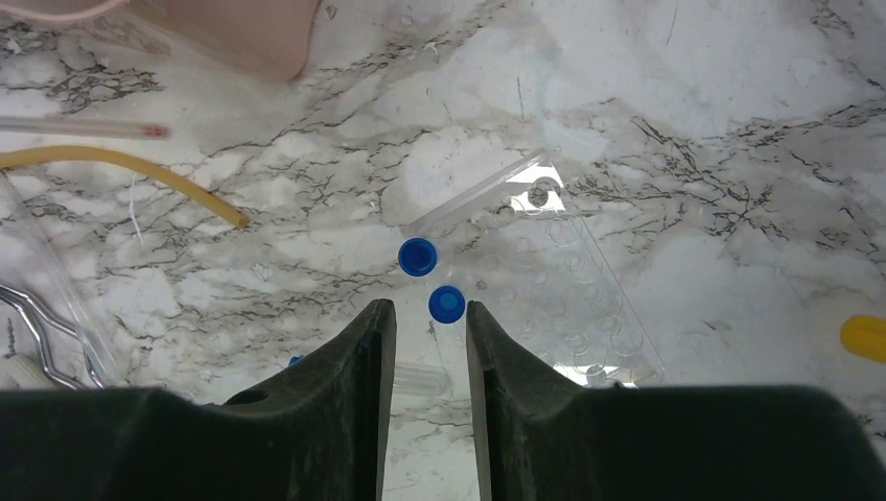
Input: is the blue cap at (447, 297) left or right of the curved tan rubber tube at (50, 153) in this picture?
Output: right
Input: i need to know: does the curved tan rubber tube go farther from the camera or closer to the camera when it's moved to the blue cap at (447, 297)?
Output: closer
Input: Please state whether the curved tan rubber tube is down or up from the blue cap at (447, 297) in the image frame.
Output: up
